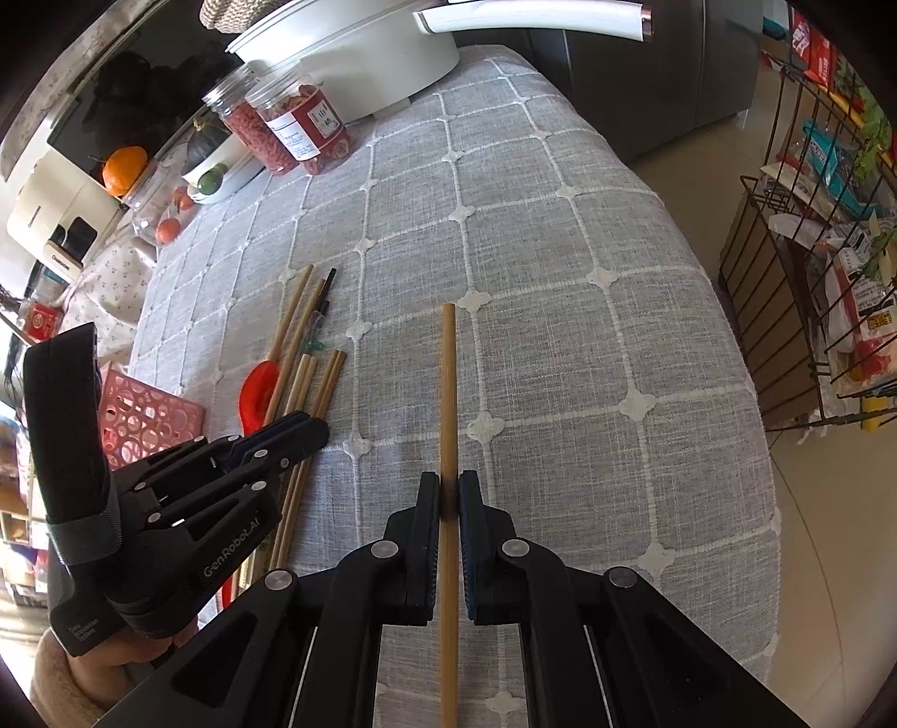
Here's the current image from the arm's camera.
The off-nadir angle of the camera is 27 degrees.
